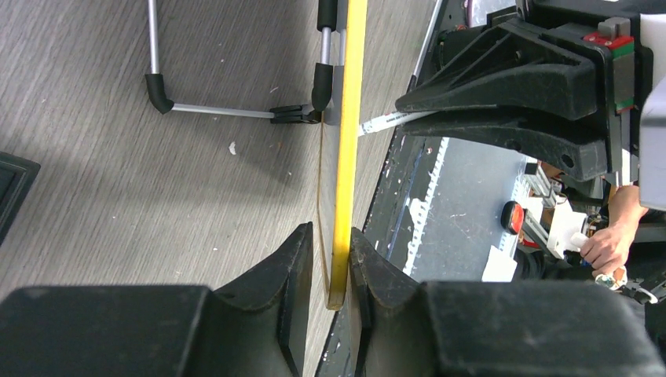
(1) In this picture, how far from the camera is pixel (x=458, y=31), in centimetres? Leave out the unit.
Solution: 45.3
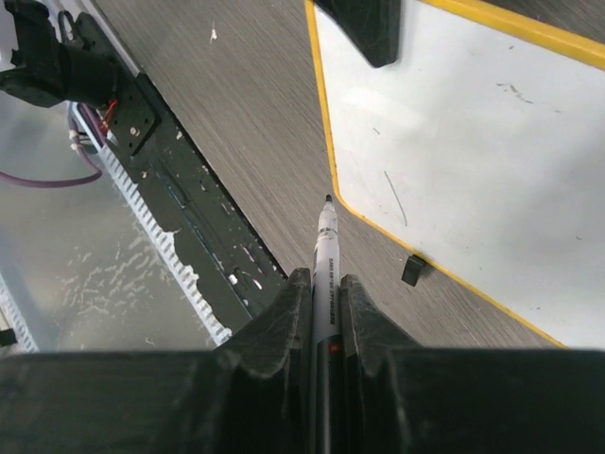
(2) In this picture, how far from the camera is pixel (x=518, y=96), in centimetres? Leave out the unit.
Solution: 15.6
